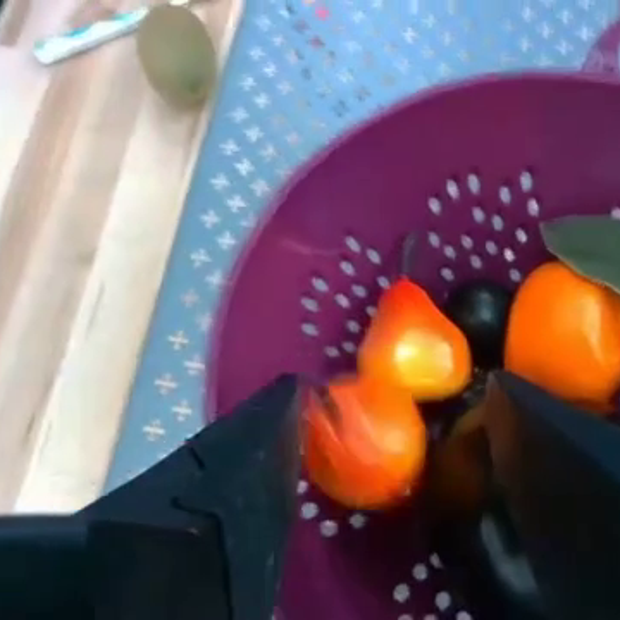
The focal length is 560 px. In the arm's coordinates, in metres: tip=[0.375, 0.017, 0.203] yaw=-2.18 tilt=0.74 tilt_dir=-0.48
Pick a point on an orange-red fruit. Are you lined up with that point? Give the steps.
Orange-red fruit: at (365, 440)
Where the gripper would land if lowered straight down: (411, 421)
Gap right in the image ≈ -0.010 m
Gap up in the image ≈ -0.005 m
Image right, in the arm's axes = (cos(yaw), sin(yaw)) = (cos(-2.18), sin(-2.18)) = (-0.572, -0.820)
Image up, in the arm's axes = (-sin(yaw), cos(yaw)) = (0.820, -0.572)
Move = gap right * image right + gap up * image up = -0.010 * (-0.572, -0.820) + (-0.005) * (0.820, -0.572) = (0.002, 0.011) m
Target = tip + move = (0.375, 0.017) + (0.002, 0.011) = (0.377, 0.028) m
Distance to move = sqrt(0.002^2 + 0.011^2) = 0.011 m
Lined up (within 0.02 m)? 0.011 < 0.02, so yes
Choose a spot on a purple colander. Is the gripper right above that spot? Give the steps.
Purple colander: at (322, 259)
Where the gripper would land if lowered straight down: (411, 421)
Gap right in the image ≈ -0.023 m
Gap up in the image ≈ 0.045 m
Image right, in the arm's axes = (cos(yaw), sin(yaw)) = (cos(-2.18), sin(-2.18)) = (-0.572, -0.820)
Image up, in the arm's axes = (-sin(yaw), cos(yaw)) = (0.820, -0.572)
Move = gap right * image right + gap up * image up = -0.023 * (-0.572, -0.820) + 0.045 * (0.820, -0.572) = (0.050, -0.007) m
Target = tip + move = (0.375, 0.017) + (0.050, -0.007) = (0.425, 0.010) m
Distance to move = sqrt(0.050^2 + (-0.007)^2) = 0.050 m
Lined up (within 0.02 m)? 0.050 >= 0.02, so no
